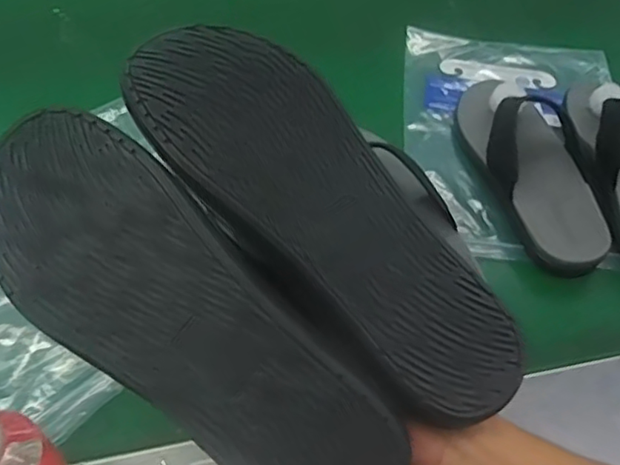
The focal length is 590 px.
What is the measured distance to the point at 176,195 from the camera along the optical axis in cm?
31.9

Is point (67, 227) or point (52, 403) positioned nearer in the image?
point (67, 227)

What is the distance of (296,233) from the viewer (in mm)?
323

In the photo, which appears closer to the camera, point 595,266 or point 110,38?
point 595,266

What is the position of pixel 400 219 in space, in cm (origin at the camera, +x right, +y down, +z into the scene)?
(5.2, -0.7, 34.0)

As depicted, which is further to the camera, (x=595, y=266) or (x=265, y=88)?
(x=595, y=266)

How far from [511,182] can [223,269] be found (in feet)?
1.32

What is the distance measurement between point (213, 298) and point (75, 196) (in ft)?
0.31

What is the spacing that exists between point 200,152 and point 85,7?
0.66 metres

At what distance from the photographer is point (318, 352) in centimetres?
30.5

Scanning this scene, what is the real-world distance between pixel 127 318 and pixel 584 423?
39.2 centimetres

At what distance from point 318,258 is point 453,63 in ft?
1.92

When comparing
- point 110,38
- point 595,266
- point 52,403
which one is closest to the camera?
point 52,403

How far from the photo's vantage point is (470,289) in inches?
12.91

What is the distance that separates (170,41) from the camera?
0.35 metres

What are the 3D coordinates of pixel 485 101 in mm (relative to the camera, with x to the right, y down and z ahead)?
(212, -158, 723)

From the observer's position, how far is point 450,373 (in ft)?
1.01

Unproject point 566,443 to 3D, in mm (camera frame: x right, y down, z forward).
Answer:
(215, 177, 489)

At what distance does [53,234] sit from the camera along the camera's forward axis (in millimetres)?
319

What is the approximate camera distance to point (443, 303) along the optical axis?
1.060 feet

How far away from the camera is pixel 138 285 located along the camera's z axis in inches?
12.43

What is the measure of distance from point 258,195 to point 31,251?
4.90 inches

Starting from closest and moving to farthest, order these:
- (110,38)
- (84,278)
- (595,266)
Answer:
(84,278) → (595,266) → (110,38)
